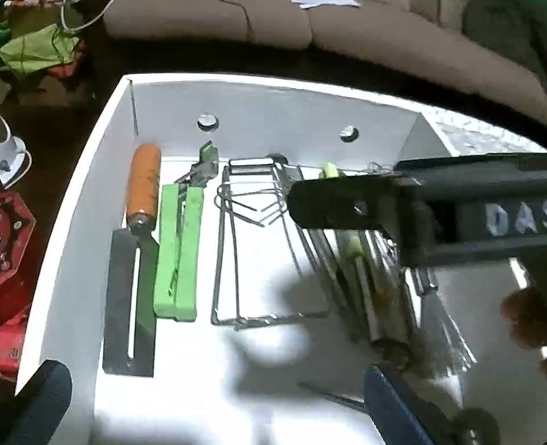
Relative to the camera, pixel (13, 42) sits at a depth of 85.0 centimeters.
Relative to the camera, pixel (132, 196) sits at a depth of 29.1 centimeters.
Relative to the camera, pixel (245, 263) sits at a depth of 30.1 centimeters.
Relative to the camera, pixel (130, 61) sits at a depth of 95.1 centimeters.
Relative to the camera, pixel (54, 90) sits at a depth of 105.4 centimeters.
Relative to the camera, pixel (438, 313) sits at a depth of 28.6 centimeters.
